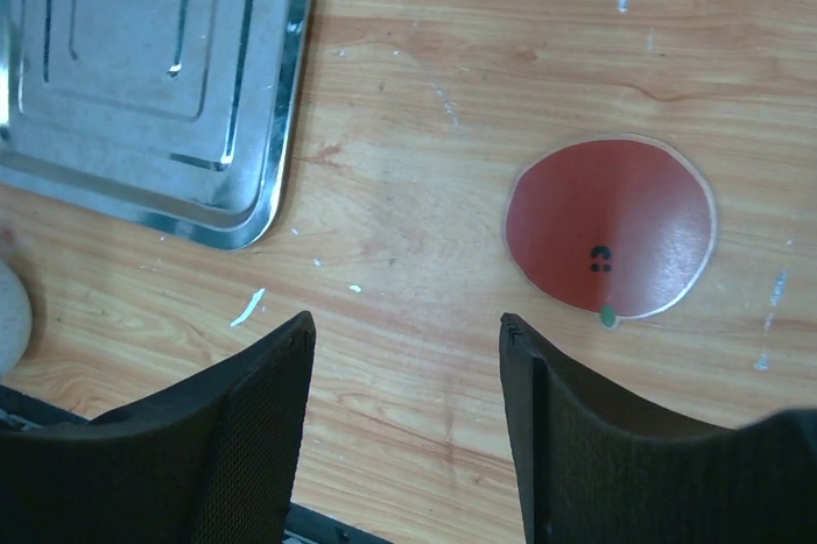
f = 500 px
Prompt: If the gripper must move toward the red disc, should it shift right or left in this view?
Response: right

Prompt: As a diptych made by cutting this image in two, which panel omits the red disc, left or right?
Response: left

